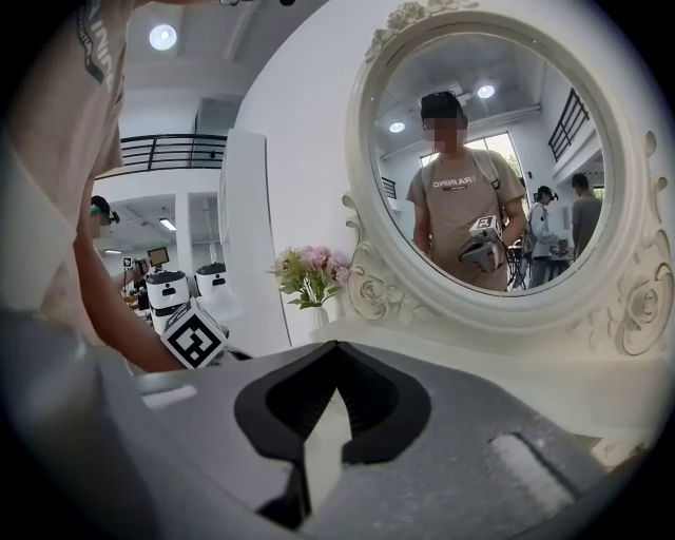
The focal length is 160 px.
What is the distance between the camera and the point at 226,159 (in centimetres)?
69.9

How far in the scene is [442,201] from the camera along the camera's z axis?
23.8 centimetres

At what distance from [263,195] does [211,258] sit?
2.817 m

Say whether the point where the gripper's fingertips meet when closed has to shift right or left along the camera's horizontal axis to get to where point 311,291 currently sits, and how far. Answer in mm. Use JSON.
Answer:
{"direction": "left", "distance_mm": 68}

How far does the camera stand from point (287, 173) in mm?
625

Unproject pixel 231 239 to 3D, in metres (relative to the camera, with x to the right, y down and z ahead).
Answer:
(-0.570, -0.152, 0.757)

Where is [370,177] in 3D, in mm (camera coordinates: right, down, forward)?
(67, -188, 302)

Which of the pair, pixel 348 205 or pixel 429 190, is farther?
pixel 348 205

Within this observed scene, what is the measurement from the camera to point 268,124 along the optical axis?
2.528 feet

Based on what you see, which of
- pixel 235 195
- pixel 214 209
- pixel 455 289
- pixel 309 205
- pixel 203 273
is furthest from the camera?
pixel 214 209

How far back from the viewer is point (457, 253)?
0.233 m

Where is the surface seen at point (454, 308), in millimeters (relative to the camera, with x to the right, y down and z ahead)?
(184, 64, 218)

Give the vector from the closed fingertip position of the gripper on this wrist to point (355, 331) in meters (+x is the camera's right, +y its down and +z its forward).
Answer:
(0.050, 0.101, 0.265)

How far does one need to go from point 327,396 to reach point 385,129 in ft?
1.451

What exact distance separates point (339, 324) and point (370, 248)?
0.222 meters

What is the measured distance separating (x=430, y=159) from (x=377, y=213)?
145 millimetres

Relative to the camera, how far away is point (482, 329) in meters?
0.188

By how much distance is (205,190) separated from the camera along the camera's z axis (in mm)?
2276

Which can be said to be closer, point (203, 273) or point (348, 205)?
point (348, 205)

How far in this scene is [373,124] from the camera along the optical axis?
28.2cm

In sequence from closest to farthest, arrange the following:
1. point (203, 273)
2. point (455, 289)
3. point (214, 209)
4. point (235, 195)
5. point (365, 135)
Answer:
point (455, 289), point (365, 135), point (235, 195), point (203, 273), point (214, 209)

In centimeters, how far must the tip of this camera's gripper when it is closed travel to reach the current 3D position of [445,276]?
23.4

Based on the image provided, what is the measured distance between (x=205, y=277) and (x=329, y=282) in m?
1.974

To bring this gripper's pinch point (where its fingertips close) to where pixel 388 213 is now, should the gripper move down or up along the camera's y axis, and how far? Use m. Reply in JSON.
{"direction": "up", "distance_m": 0.161}

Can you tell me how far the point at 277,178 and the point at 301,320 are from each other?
2.351 ft

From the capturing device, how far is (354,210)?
1.219 feet
